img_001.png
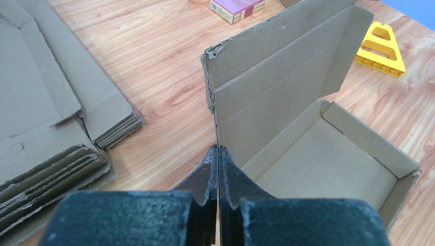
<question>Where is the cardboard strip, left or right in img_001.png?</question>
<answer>Right</answer>
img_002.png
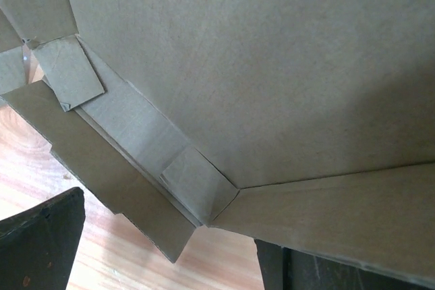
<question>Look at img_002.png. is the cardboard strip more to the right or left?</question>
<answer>Left</answer>
